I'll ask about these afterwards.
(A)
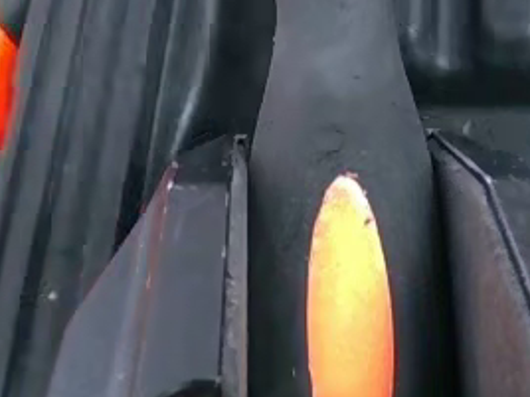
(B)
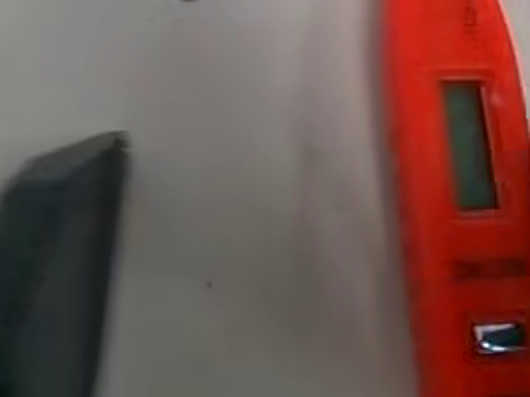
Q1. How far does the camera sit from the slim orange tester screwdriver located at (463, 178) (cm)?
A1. 9.4 centimeters.

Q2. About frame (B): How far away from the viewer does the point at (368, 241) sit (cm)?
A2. 10.0 centimeters.

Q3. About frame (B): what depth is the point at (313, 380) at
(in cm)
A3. 9.6 centimeters.

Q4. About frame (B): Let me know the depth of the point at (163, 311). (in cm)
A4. 9.6 centimeters.

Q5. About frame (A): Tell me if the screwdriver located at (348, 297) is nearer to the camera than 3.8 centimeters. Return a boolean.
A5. False

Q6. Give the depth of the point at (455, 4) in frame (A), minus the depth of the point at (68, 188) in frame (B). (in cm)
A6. 2.4 centimeters.

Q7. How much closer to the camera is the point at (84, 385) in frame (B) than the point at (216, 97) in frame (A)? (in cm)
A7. 2.6 centimeters.

